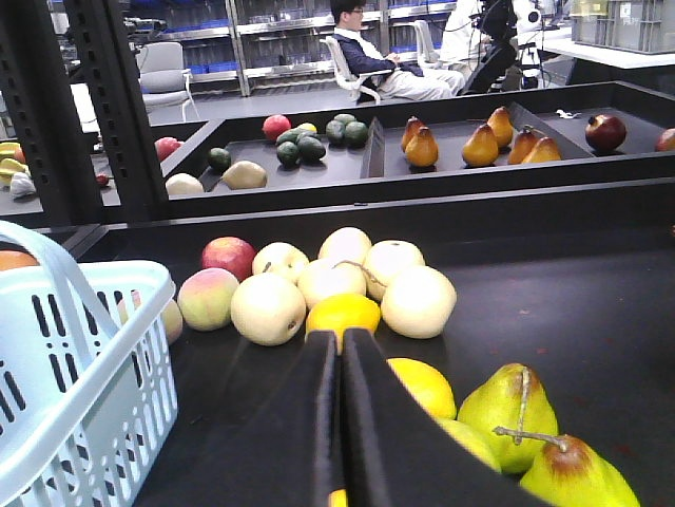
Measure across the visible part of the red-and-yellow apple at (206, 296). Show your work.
Real span ≈ 7.8 cm
Edge pixels: (199, 329), (213, 268)
Span in the image = √((213 - 199)² + (329 - 268)²) = 63 px
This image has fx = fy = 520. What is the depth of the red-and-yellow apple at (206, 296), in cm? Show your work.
Depth = focal length · real span / span in the image = 520 · 7.8 / 63 = 64.4 cm
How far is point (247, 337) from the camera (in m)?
0.598
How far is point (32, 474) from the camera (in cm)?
27.5
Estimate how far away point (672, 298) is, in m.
0.612
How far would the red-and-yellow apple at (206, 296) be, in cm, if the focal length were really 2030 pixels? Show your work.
Depth = focal length · real span / span in the image = 2030 · 7.8 / 63 = 251.3 cm
